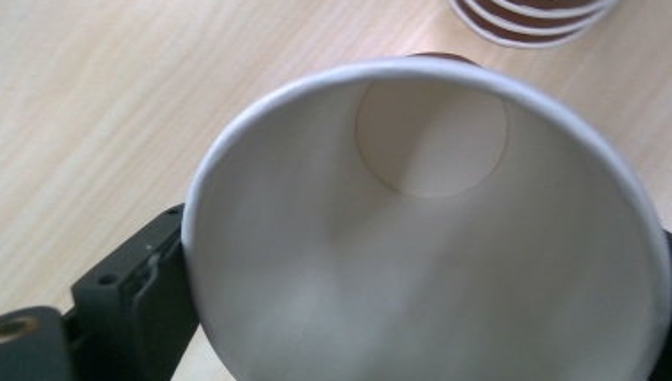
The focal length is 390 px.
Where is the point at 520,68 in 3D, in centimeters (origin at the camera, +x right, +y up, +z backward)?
(9.5, 6.3, -19.3)

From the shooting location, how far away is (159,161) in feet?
0.689

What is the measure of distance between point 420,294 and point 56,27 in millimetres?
251

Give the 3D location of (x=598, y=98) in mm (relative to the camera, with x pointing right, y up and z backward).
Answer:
(132, 46, -186)

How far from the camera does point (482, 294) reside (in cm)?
9.9

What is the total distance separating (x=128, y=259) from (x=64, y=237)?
182 millimetres

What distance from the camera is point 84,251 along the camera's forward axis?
0.683ft

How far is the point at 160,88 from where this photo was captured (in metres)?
0.215

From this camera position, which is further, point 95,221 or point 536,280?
point 95,221

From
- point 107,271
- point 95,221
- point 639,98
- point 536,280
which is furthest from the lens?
point 95,221

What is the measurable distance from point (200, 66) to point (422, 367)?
19.0 cm

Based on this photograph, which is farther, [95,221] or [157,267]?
[95,221]

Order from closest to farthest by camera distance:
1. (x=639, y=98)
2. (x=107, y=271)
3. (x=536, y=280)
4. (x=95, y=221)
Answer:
(x=107, y=271), (x=536, y=280), (x=639, y=98), (x=95, y=221)

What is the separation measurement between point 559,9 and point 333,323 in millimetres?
162

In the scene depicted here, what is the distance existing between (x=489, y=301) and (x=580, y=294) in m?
0.025

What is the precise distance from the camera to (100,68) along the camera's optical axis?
0.722 ft

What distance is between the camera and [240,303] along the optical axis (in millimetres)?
85

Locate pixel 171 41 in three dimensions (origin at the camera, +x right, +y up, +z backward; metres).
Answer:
(-0.091, 0.083, -0.218)

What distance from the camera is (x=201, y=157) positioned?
20.8cm

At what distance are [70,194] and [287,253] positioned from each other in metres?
0.175

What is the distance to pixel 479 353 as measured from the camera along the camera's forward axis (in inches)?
3.53

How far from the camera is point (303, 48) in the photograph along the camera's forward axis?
0.685 feet

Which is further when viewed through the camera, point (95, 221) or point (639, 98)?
point (95, 221)
